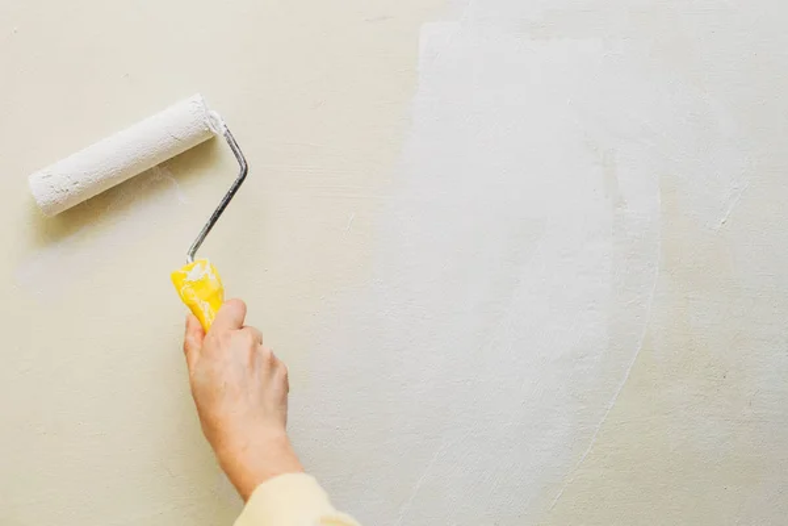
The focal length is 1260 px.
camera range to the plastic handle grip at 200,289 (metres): 1.107
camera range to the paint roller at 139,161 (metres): 1.161
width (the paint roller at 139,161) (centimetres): 17.9
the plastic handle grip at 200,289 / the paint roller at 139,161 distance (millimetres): 144
